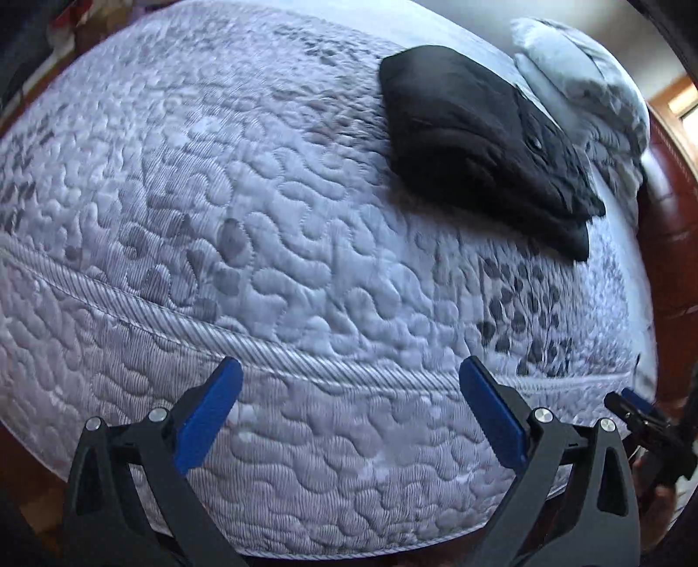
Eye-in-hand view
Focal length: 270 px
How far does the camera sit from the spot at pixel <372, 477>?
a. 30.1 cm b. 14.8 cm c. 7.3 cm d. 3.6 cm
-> b
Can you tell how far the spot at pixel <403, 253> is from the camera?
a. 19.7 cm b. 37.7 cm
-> a
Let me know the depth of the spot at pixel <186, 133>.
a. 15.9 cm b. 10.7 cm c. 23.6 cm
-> a
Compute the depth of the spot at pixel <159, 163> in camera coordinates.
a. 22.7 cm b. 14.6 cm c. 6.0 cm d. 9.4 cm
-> b
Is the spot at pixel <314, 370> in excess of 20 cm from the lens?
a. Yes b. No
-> b
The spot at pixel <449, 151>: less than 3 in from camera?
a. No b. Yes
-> a
